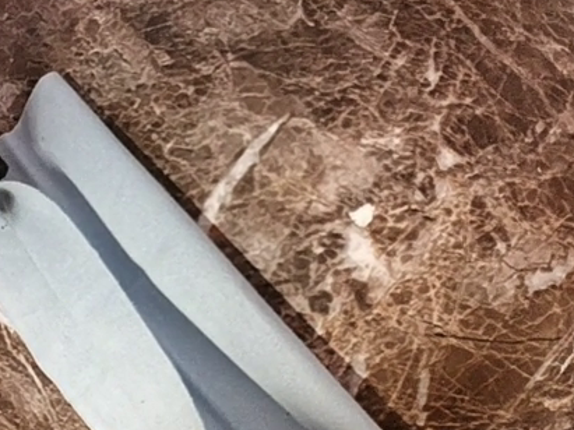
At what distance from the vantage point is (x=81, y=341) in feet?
0.402

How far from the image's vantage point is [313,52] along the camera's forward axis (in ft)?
0.390

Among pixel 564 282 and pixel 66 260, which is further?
pixel 66 260

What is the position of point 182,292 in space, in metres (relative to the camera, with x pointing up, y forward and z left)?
(-0.020, 0.118, 0.026)

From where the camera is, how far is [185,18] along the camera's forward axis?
0.127 m

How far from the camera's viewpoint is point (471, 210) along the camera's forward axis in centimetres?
10.9

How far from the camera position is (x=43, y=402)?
0.407 feet

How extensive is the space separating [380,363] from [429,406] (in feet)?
0.054

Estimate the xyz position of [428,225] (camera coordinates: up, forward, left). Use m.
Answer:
(-0.002, 0.110, -0.033)

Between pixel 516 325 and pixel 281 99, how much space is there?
80 millimetres

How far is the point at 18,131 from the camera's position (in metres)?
0.133

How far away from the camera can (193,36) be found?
12.6cm

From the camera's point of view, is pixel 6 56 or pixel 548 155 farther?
pixel 6 56

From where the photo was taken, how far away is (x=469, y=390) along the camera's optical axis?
0.105m

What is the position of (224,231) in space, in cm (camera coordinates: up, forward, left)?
(-0.4, 11.9, 1.6)

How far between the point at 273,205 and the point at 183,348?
0.140ft

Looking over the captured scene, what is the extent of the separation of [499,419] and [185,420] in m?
0.080

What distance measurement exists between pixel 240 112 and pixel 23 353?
98 mm

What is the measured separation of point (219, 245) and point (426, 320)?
5.4 cm

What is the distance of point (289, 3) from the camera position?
0.399 feet
